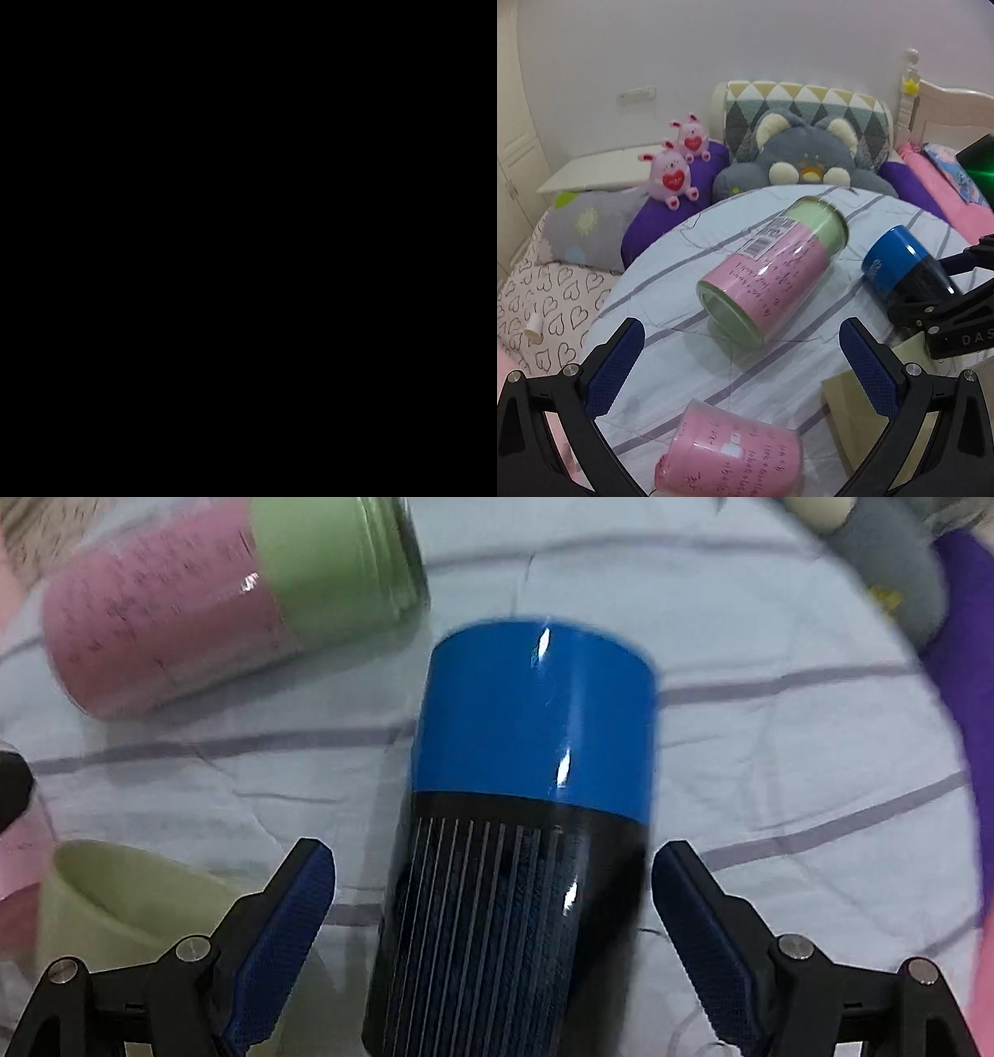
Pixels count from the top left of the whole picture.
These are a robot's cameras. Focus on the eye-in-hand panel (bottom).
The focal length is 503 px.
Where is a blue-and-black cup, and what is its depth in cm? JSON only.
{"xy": [524, 859], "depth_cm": 10.4}
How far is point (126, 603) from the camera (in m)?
0.134
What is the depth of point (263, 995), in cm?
7.4
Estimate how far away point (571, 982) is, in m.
0.096
